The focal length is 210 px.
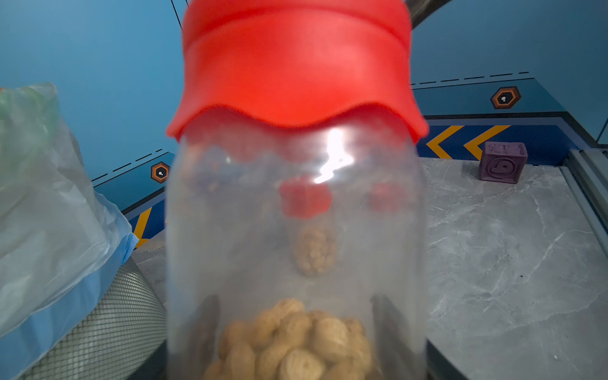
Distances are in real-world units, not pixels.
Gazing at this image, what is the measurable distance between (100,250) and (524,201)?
1.854 ft

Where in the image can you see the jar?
[296, 230]

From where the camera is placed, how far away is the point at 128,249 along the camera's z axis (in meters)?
0.18

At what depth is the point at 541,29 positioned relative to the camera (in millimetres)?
389

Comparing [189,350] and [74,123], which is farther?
[74,123]

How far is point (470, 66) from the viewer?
0.47 m

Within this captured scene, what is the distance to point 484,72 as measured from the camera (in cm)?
46.0

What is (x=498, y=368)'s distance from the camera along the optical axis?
0.661 feet

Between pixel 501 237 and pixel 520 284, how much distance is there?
0.251 feet

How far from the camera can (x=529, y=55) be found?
41.2cm

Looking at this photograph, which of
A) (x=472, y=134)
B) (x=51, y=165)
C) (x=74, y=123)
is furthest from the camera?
(x=472, y=134)

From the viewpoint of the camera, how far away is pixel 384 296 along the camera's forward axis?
0.11 meters

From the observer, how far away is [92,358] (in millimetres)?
152

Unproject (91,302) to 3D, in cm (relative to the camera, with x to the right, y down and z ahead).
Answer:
(-14.0, 7.4, 14.4)

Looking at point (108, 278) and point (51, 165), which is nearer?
point (51, 165)

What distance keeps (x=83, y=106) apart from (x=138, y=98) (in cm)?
9.2

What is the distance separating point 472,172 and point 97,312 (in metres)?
0.61

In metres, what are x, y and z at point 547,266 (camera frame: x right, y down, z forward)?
(0.315, 0.094, 0.268)
